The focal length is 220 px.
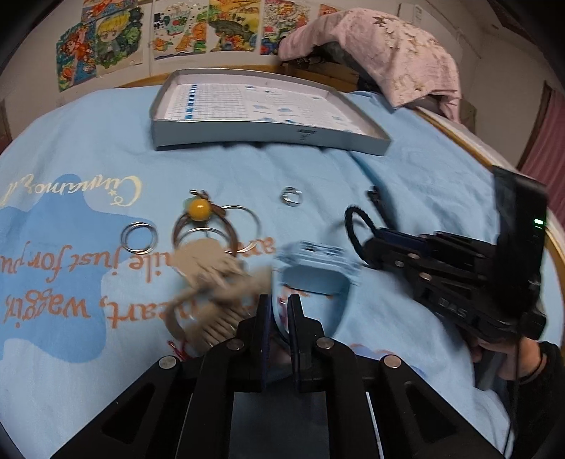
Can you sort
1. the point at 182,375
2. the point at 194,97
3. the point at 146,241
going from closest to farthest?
1. the point at 182,375
2. the point at 146,241
3. the point at 194,97

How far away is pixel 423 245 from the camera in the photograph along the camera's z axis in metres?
0.157

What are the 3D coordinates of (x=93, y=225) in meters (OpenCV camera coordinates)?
(-0.156, -0.007, 0.131)

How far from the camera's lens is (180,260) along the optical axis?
10.8 centimetres

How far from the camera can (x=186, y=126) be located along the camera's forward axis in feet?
0.670

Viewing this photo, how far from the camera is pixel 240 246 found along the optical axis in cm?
15.8

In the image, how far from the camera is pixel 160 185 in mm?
185

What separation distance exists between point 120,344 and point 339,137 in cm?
31.3

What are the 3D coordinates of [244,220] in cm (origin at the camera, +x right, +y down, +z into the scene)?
(-3.1, -0.8, 17.5)

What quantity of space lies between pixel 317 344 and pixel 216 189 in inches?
6.49

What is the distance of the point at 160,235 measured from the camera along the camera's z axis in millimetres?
154

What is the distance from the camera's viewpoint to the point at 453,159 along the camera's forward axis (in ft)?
1.004

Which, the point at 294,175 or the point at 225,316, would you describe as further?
the point at 294,175

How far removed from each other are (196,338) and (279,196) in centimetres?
14.3

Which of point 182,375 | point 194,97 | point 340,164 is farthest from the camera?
point 194,97

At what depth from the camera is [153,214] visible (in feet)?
0.540

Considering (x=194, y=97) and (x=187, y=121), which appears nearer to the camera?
(x=187, y=121)

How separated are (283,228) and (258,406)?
0.425 ft

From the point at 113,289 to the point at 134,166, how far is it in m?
0.144

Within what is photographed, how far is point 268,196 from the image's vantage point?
20.1 cm

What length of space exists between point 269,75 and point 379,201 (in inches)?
14.40

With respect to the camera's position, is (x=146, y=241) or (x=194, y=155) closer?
(x=146, y=241)

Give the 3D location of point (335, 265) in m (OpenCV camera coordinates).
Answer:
(0.032, 0.022, 0.130)
